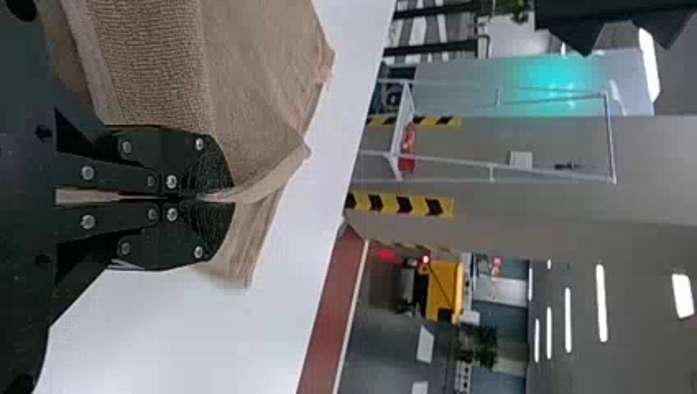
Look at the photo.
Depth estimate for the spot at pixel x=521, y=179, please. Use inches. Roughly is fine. 82 in
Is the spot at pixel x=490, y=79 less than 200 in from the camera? Yes
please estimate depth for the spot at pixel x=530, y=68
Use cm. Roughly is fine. 243 cm
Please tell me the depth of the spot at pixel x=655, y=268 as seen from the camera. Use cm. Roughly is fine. 224 cm
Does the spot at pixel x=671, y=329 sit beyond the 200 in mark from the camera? No
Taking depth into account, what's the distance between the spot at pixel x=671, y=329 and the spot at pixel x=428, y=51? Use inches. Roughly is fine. 141 in
